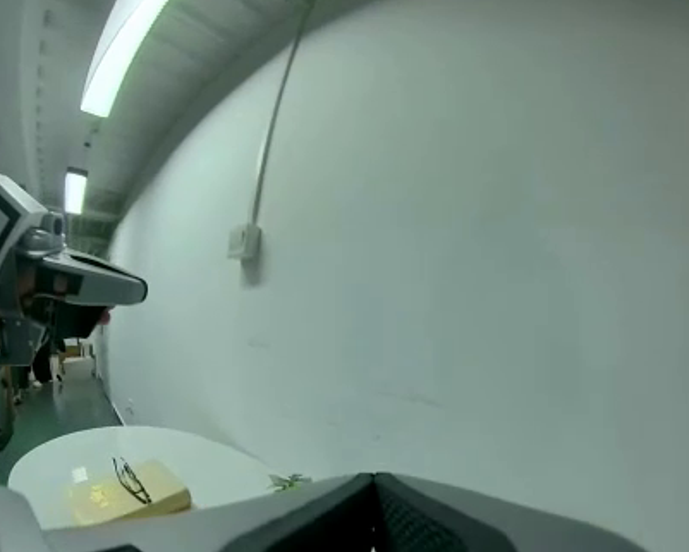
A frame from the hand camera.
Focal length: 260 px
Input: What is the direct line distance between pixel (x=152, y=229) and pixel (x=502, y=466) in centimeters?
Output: Pixel (x=152, y=229) and pixel (x=502, y=466) are 206 cm apart.
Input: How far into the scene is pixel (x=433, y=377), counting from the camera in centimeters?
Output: The camera sees pixel (x=433, y=377) at a depth of 37 cm.
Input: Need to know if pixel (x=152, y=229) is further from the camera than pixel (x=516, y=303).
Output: Yes
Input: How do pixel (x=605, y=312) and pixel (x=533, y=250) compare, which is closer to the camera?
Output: Between pixel (x=605, y=312) and pixel (x=533, y=250), the one closer to the camera is pixel (x=605, y=312).
